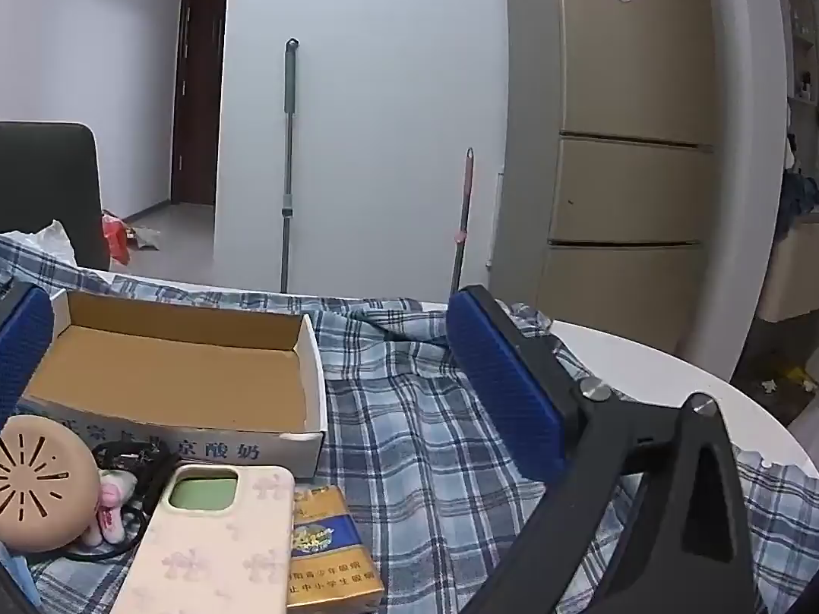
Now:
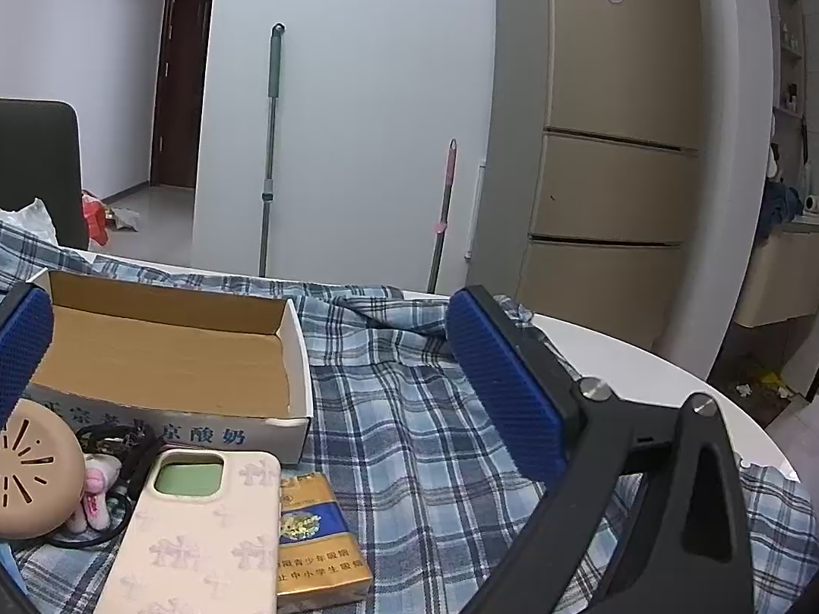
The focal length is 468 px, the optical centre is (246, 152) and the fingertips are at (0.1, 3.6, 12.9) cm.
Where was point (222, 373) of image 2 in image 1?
[237, 389]
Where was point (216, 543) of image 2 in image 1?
[228, 555]
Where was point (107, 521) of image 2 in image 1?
[122, 535]
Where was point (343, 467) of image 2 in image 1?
[358, 480]
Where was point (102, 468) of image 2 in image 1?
[117, 483]
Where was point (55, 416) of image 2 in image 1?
[72, 433]
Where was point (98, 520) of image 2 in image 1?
[113, 534]
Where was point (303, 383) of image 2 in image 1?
[318, 397]
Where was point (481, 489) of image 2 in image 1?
[497, 499]
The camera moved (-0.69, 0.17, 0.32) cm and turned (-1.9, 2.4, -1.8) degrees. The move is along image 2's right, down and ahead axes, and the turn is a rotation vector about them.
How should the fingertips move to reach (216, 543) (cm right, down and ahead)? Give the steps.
Match in image 1: (228, 555)
Lens distortion: noticeable, but triangulation still works here
Without the rotation = (228, 555) rotated by (1.9, -2.4, 1.8) degrees = (197, 529)
Shift in x = 197 - 216 = -19 px
Pixels from centre = 197 - 246 = -49 px
Depth = (focal length × move right - pixels from centre × move ahead) / shift = (468 × (-0.69) - (-49) × 0.32) / (-19) = (-322.92 - (-15.68)) / (-19) = -307.24 / (-19) = 16.2 cm
Right of the camera ≈ -1.4 cm
Down from the camera ≈ 18.4 cm
From the fingertips = (right, down, depth) - fingertips = (-1.4, 18.4, 16.2) - (0.1, 3.6, 12.9) = (-1.5, 14.8, 3.3) cm
Between the fingers? no
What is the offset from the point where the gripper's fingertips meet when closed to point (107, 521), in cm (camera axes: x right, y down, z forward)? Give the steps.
Match in image 1: (122, 535)
Lens distortion: too large to triangulate
Estimated depth ≈ 17.2 cm
Right of the camera ≈ -7.0 cm
Down from the camera ≈ 18.6 cm
From the fingertips = (right, down, depth) - fingertips = (-7.0, 18.6, 17.2) - (0.1, 3.6, 12.9) = (-7.1, 15.0, 4.3) cm
Between the fingers? no
